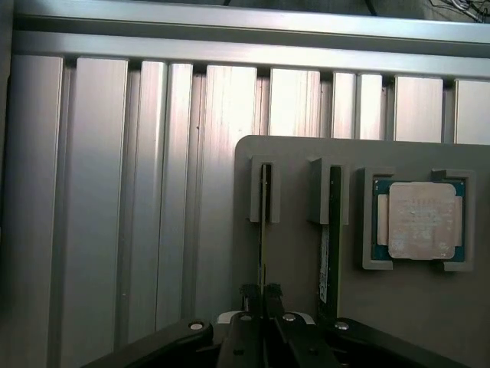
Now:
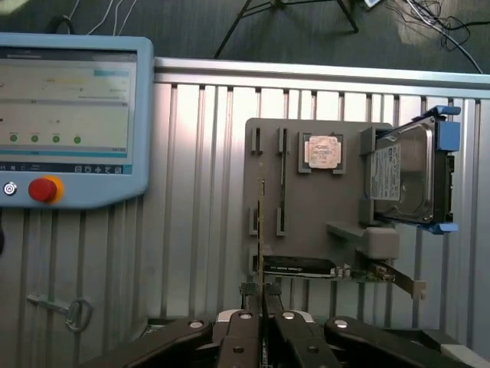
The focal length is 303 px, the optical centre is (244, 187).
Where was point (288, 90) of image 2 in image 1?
[331, 72]
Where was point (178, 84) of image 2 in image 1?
[80, 58]
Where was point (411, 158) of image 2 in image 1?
out of view
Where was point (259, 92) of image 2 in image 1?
[265, 77]
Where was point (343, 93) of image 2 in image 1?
[452, 80]
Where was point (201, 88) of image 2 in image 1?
[133, 67]
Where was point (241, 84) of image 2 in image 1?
[226, 59]
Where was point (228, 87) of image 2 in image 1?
[195, 64]
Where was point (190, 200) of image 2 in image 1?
[105, 329]
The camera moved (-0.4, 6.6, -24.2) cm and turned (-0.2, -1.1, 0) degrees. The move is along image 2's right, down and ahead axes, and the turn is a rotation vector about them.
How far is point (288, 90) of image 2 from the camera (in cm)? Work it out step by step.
Same point in image 1: (331, 72)
Lens distortion: small
Without the rotation = (331, 72) rotated by (0.2, 1.1, 0) degrees = (337, 70)
Shift in x = 337 − 288 = 49 px
Pixels from centre = 337 − 244 = 93 px
Depth = (focal length × move right − pixels from centre × move ahead) ÷ shift = (303 × (-0.4) − 93 × (-24.2)) ÷ 49 = (-121.2 − (-2250.6)) ÷ 49 = 2129.4 ÷ 49 = 43.5 cm
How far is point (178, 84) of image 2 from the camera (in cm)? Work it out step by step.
Same point in image 1: (80, 58)
Lens distortion: small
Without the rotation = (80, 58) rotated by (0.2, 1.1, 0) degrees = (87, 58)
Shift in x = 87 − 178 = -91 px
Pixels from centre = 87 − 244 = -157 px
Depth = (focal length × move right − pixels from centre × move ahead) ÷ shift = (303 × (-0.4) − (-157) × (-24.2)) ÷ (-91) = (-121.2 − 3799.4) ÷ (-91) = -3920.6 ÷ (-91) = 43.1 cm
